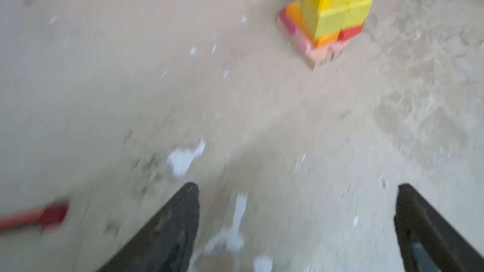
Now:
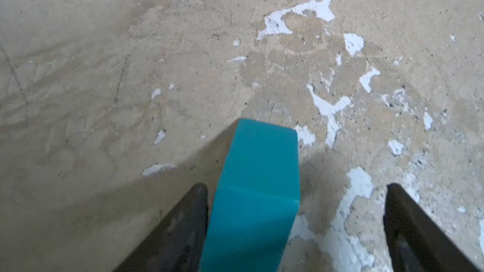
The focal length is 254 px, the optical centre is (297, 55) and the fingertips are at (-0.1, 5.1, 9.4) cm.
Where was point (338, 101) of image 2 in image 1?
out of view
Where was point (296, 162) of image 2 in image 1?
out of view
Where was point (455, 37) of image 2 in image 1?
[358, 218]
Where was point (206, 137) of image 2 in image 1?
out of view
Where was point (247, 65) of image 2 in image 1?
out of view
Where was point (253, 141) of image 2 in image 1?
out of view
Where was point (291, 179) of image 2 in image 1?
out of view
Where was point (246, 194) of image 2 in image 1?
out of view
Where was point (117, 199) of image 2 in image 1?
out of view
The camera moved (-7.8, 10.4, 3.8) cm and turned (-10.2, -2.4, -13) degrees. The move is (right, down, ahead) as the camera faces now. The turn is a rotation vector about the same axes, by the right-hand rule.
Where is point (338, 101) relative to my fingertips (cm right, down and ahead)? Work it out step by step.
Same point in image 1: out of view, so can't triangulate
Depth by eye ~ 14.0 cm
Right of the camera = (x - centre x) * depth / focal length = (338 - 297) * 14.0 / 254 = 2.3 cm
Down from the camera = (y - centre y) * depth / focal length = (101 - 55) * 14.0 / 254 = 2.5 cm
From the fingertips = (right, down, depth) - fingertips = (2.3, 2.5, 14.0) - (-0.1, 5.1, 9.4) = (2.4, -2.6, 4.6) cm
If I closed now, would that point be between the fingertips? no
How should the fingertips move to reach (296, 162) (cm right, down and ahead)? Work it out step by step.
Same point in image 1: out of view, so can't triangulate
Depth by eye ~ 9.9 cm
Right of the camera ~ 0.0 cm
Down from the camera ~ 3.9 cm
From the fingertips = (right, down, depth) - fingertips = (0.0, 3.9, 9.9) - (-0.1, 5.1, 9.4) = (0.1, -1.2, 0.5) cm
If I closed now, would that point be between the fingertips? maybe
